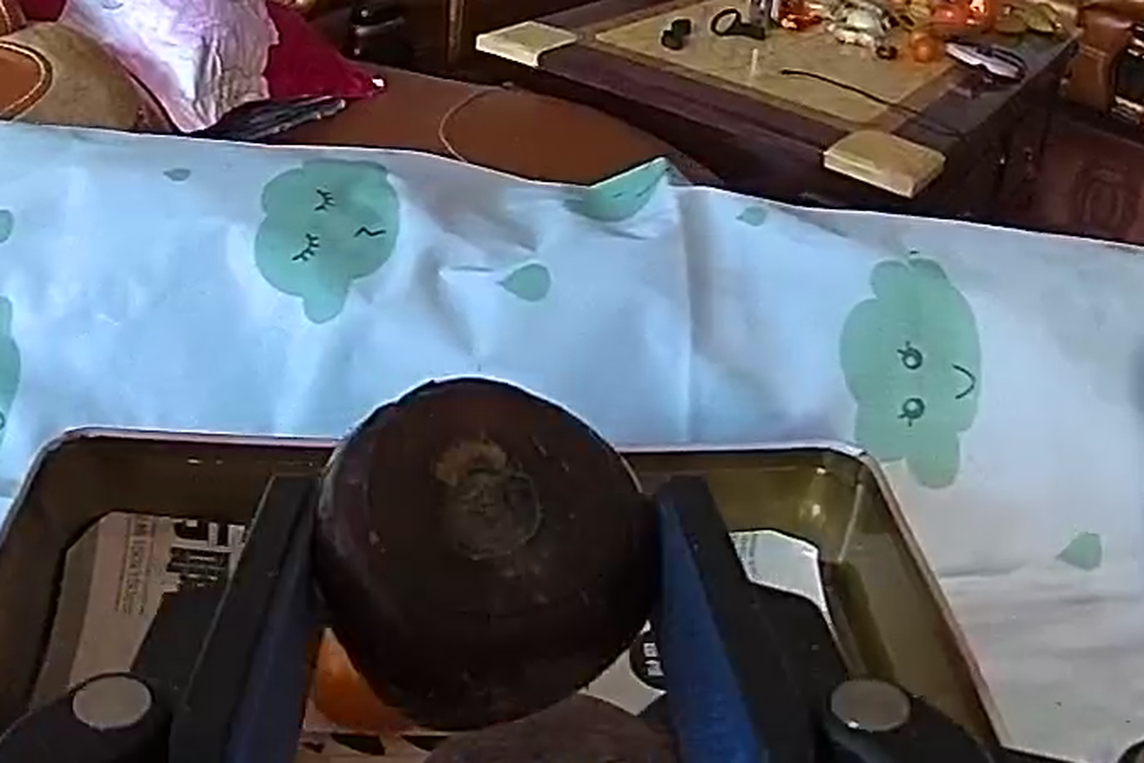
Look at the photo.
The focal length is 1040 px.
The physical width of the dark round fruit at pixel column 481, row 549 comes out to 1.5 inches.
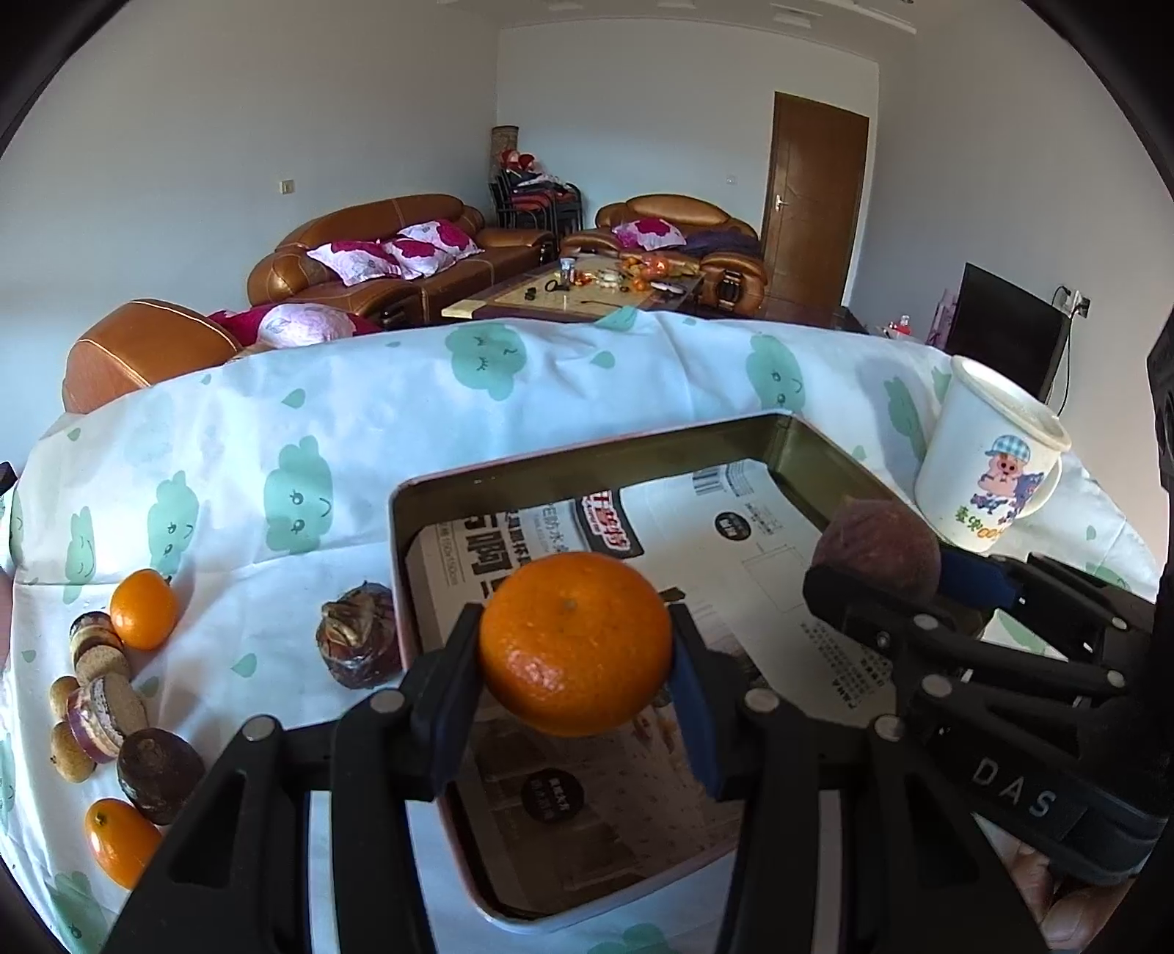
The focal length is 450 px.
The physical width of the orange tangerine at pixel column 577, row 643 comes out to 1.7 inches.
